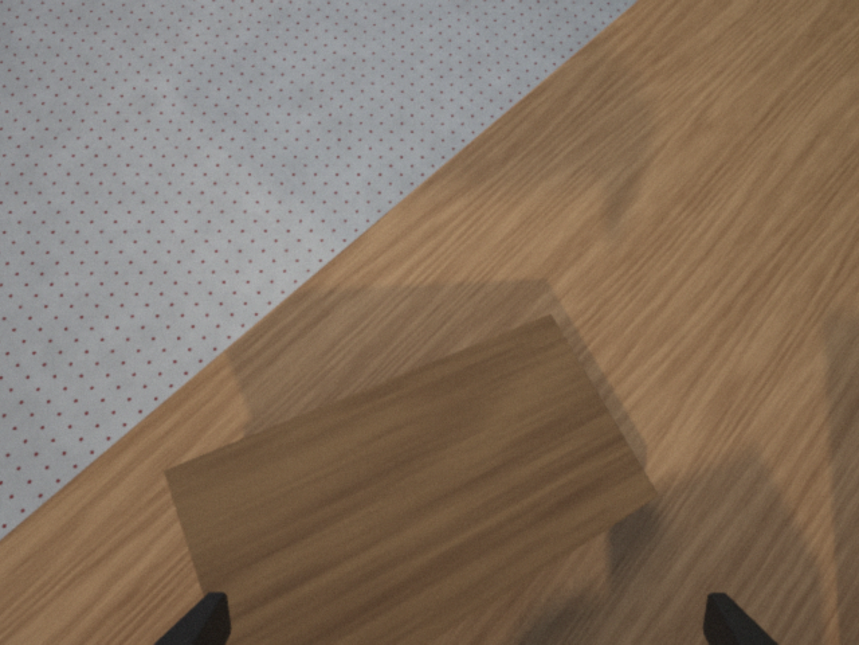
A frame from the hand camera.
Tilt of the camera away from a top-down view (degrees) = 21°
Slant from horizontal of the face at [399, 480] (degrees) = 12°
